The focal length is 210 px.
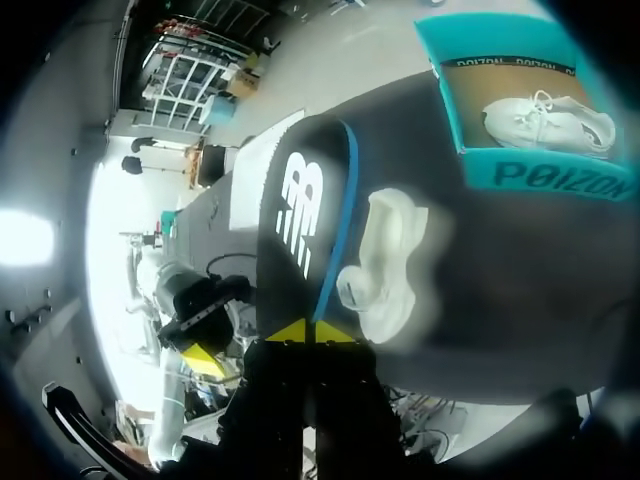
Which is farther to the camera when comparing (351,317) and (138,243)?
(138,243)

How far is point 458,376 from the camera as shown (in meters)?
0.273

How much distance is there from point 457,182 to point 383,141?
186 mm

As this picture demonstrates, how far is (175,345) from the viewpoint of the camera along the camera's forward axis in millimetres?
185

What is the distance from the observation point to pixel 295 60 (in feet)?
6.171

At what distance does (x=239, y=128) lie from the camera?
2.723m

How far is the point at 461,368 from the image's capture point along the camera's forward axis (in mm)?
273

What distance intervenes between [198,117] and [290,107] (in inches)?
127.03

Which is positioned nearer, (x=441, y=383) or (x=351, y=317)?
(x=441, y=383)

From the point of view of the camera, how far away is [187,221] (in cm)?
165.7

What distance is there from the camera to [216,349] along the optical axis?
0.246 m

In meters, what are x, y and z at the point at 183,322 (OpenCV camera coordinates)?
(-0.150, 0.094, 0.198)

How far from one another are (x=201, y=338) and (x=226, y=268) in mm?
789

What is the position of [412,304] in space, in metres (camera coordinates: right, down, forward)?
(0.188, 0.120, 0.358)

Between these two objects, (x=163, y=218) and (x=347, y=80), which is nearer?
(x=347, y=80)

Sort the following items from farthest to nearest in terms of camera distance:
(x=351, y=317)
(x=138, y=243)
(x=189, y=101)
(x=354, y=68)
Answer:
(x=189, y=101)
(x=354, y=68)
(x=138, y=243)
(x=351, y=317)

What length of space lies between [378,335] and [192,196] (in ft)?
15.829

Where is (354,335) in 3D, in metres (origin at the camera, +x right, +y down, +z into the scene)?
(0.096, 0.220, 0.453)

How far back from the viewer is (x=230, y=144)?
289.1 cm

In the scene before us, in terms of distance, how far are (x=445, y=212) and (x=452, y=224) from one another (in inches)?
1.00

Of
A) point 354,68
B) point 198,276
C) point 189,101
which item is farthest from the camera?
point 189,101

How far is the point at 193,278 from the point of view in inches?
9.84

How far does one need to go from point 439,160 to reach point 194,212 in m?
1.636
